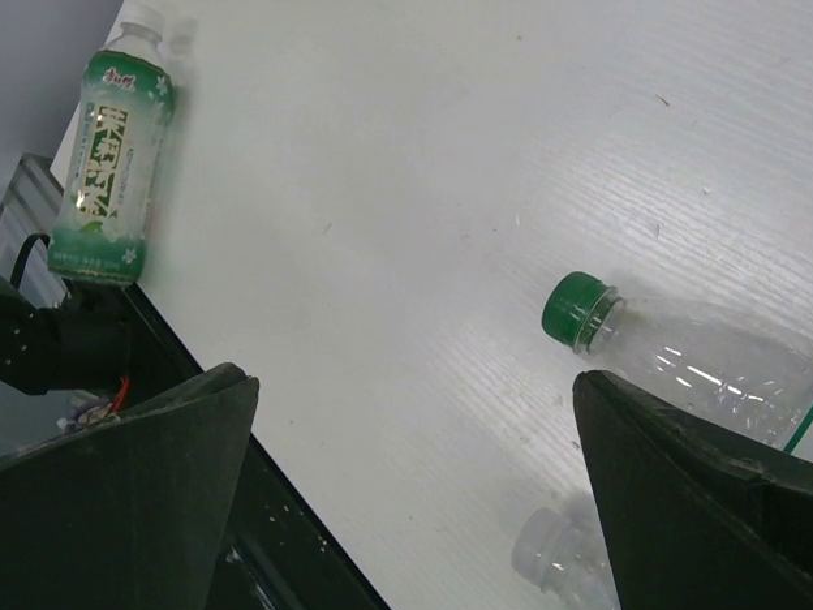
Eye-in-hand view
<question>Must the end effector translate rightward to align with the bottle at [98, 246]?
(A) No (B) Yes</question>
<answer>A</answer>
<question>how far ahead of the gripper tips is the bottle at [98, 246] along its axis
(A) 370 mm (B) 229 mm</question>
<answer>B</answer>
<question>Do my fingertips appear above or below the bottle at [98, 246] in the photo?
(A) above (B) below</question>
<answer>B</answer>
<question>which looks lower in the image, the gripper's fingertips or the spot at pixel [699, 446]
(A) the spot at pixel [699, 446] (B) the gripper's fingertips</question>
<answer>A</answer>
